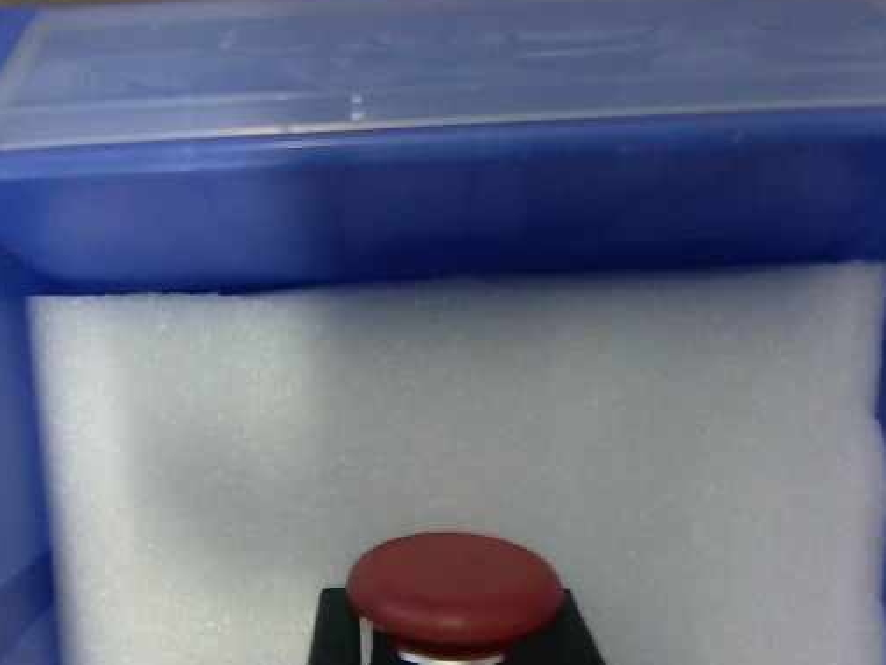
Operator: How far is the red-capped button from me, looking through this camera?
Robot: 5.1 inches
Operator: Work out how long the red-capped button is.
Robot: 1.4 inches
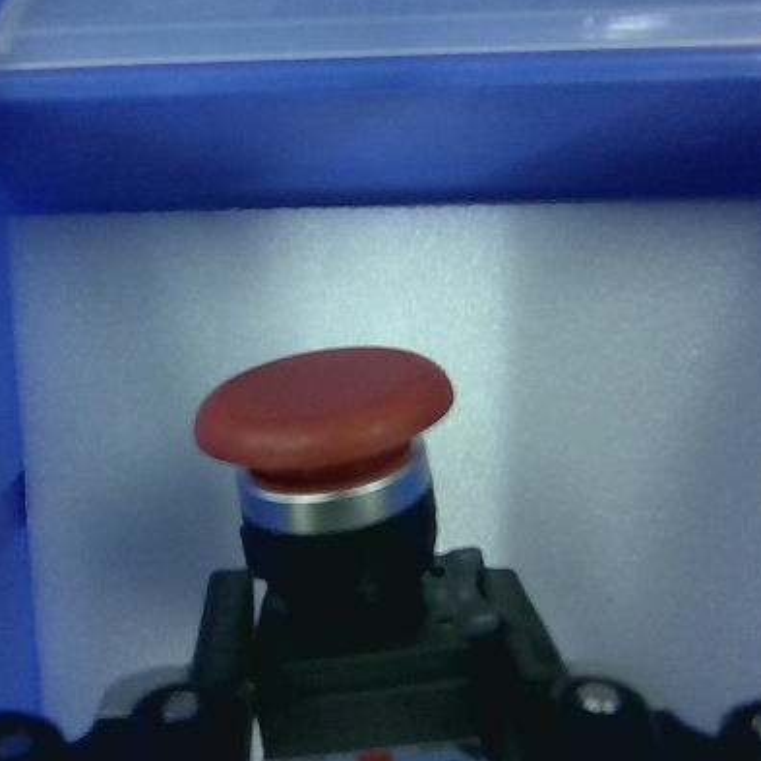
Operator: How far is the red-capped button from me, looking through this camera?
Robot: 5.5 inches
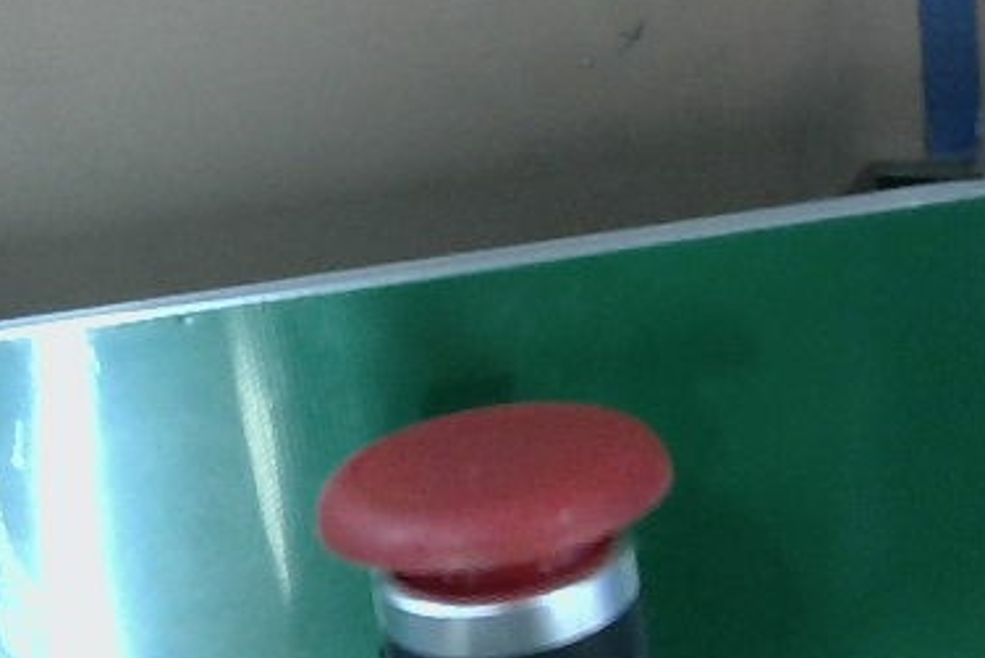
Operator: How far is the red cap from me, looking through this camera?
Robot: 5.6 inches
